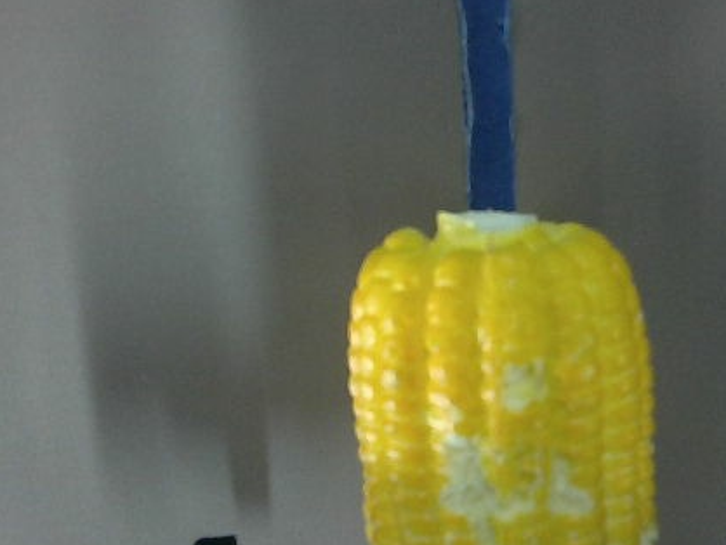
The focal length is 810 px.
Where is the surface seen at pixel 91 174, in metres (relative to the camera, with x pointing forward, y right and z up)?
(0.161, -0.053, 0.019)

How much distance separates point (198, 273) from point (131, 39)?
0.047 meters

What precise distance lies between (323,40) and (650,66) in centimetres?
6.4

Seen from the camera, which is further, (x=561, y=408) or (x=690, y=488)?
(x=690, y=488)

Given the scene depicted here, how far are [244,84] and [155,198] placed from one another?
0.094 ft

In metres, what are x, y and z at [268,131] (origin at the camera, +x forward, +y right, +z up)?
(0.159, -0.018, 0.028)

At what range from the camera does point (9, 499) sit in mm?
174

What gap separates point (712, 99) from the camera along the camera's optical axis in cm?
15.5

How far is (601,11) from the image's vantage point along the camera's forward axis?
6.00 inches

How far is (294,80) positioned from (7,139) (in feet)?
0.186

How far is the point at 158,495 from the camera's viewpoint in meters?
0.173

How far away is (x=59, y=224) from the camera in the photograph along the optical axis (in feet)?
0.536

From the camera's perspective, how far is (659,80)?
0.154 metres

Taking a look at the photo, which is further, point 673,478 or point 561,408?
point 673,478

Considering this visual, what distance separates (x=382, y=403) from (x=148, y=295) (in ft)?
0.202

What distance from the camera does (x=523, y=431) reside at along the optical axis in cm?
11.9

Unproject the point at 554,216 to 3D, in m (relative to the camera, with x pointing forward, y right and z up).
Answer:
(0.160, 0.039, 0.011)

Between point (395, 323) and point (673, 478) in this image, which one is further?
point (673, 478)

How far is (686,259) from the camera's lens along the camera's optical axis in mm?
161

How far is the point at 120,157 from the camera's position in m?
0.160

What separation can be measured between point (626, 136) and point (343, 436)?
8.4 cm
